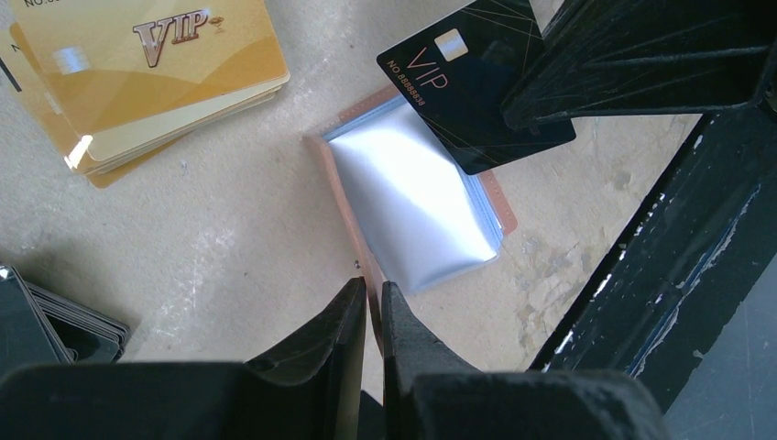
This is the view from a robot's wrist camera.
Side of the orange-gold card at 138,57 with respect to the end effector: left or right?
It's left for the orange-gold card at 138,57.

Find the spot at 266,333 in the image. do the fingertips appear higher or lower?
In the image, the fingertips appear higher than the spot at 266,333.

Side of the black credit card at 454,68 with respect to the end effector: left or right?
It's right for the black credit card at 454,68.

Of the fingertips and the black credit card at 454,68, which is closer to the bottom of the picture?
The fingertips are closer to the bottom edge than the black credit card at 454,68.

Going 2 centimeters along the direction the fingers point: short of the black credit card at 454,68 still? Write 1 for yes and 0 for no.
1

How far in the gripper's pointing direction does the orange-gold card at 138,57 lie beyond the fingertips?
6.9 centimeters along the approach axis.

